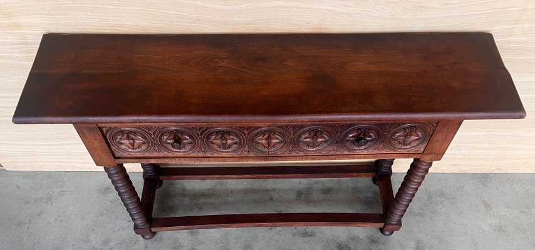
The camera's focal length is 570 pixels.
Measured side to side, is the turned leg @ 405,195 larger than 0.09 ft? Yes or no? yes
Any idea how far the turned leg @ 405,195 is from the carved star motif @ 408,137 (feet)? As the crow flies, the turned leg @ 405,195 to the carved star motif @ 408,137 is 1.4 ft.
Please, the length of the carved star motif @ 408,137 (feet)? In real life, the carved star motif @ 408,137 is about 0.3 ft long.
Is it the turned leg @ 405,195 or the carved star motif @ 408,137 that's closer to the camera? In this photo, of the turned leg @ 405,195 and the carved star motif @ 408,137, the one closer to the camera is the carved star motif.
